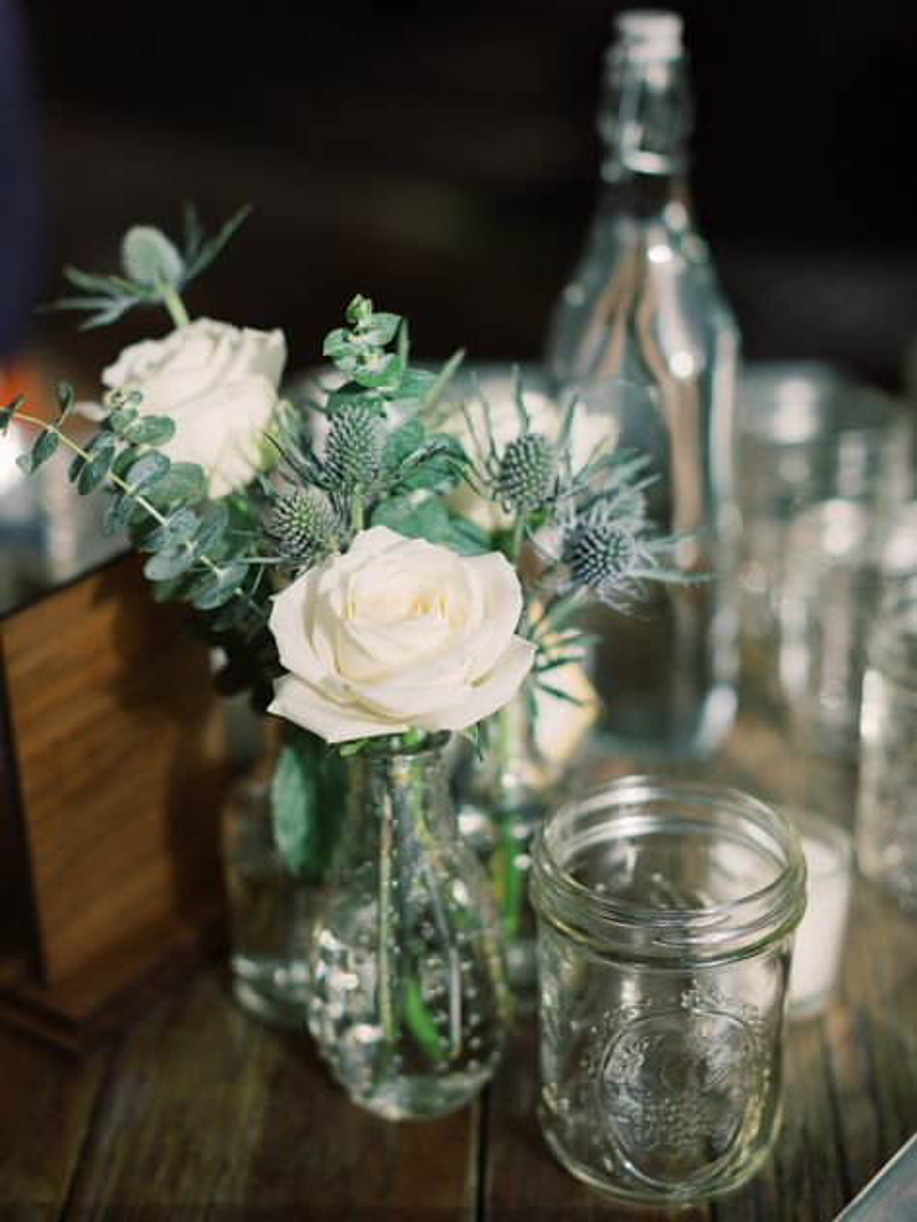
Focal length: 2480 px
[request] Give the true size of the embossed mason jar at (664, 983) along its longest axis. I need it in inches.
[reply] 4.7
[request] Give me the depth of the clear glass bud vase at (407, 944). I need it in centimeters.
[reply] 72.1
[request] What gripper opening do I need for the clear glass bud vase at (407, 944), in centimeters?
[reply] 5.6
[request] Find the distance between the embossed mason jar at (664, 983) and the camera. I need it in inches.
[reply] 27.3
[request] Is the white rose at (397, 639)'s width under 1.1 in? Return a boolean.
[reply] False
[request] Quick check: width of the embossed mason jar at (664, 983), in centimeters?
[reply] 6.9
